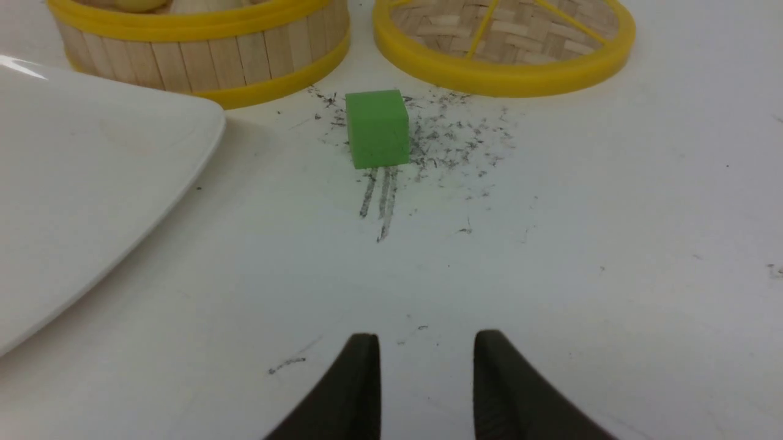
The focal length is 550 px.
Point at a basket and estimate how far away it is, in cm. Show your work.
Location: (237, 57)
Endpoints: (66, 54), (345, 54)
Span in the image = 345 − 66 = 279 px
Real span ≈ 19.9 cm
Distance from the camera = focal length × real span ÷ span in the image = 550 × 19.9 ÷ 279 = 39.2 cm
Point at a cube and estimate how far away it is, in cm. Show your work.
Location: (379, 139)
Endpoints: (375, 91), (381, 166)
Span in the image = √((381 − 375)² + (166 − 91)²) = 75 px
Real span ≈ 4.6 cm
Distance from the camera = focal length × real span ÷ span in the image = 550 × 4.6 ÷ 75 = 33.7 cm
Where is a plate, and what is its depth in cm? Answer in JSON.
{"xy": [110, 142], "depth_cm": 35.6}
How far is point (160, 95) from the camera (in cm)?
36.3
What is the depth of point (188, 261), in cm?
28.8
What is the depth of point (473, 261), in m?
0.289
